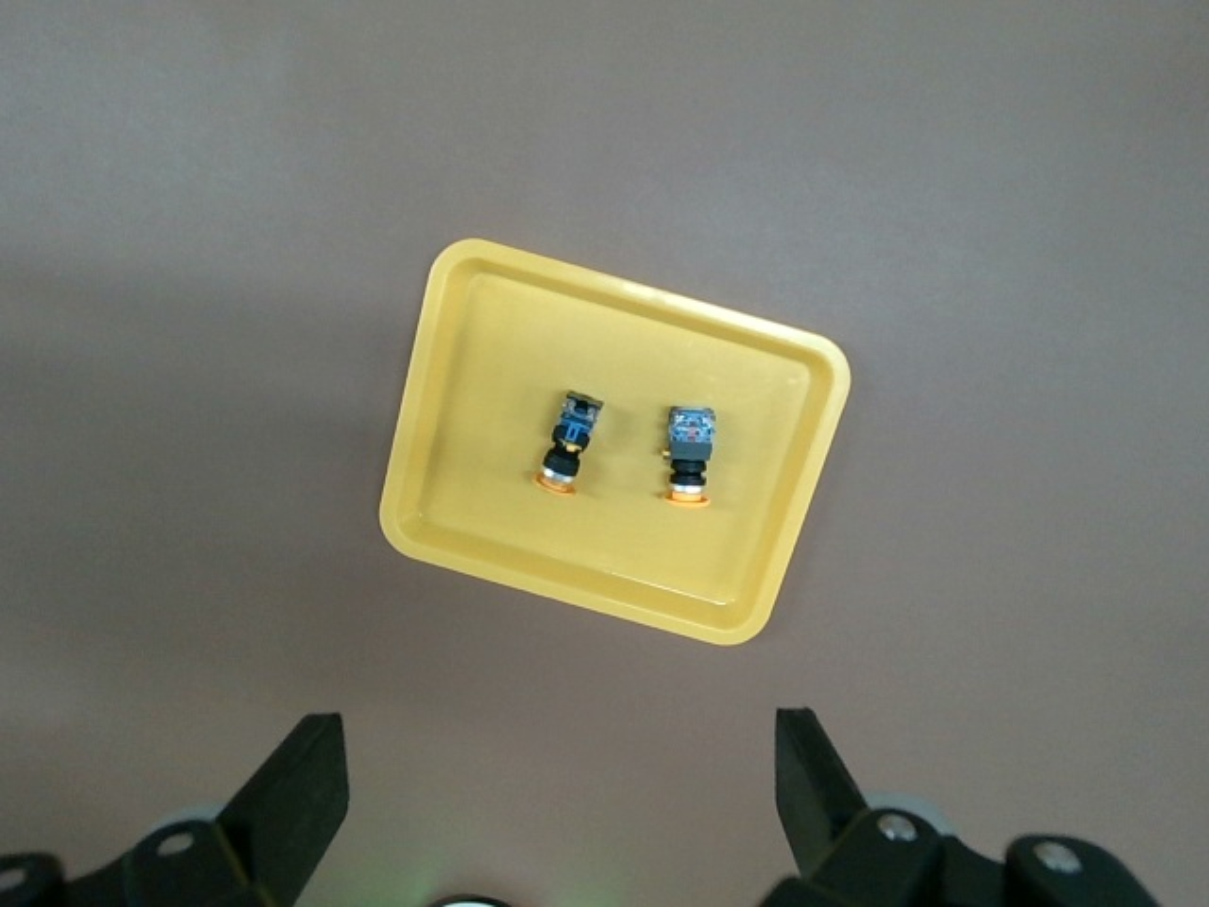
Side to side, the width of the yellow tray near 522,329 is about 33 centimetres.
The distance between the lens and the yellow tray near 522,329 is 59 centimetres.
